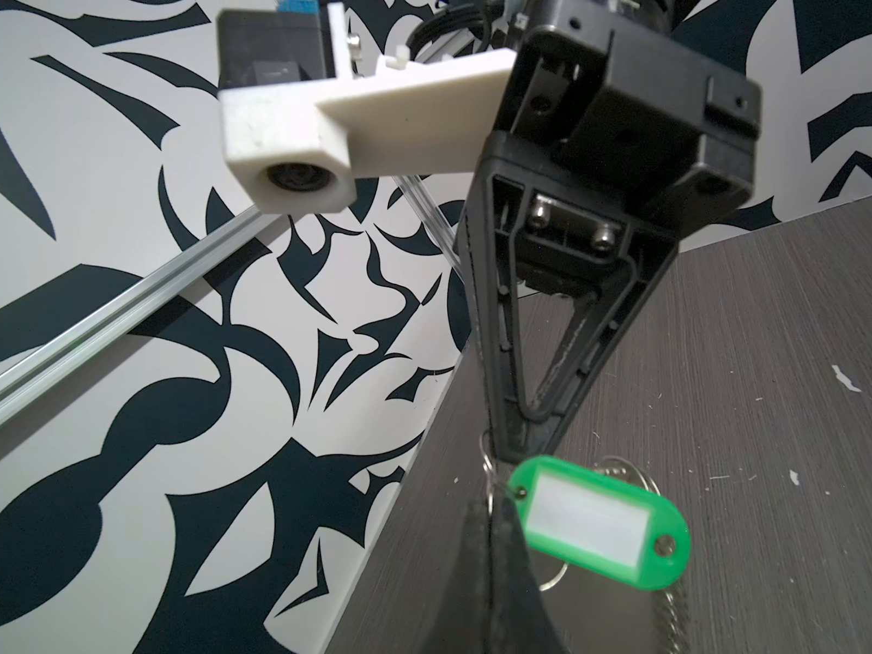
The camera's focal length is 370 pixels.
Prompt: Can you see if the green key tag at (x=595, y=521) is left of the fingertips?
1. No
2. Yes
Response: 1

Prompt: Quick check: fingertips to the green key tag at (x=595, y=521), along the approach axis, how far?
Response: 6 mm

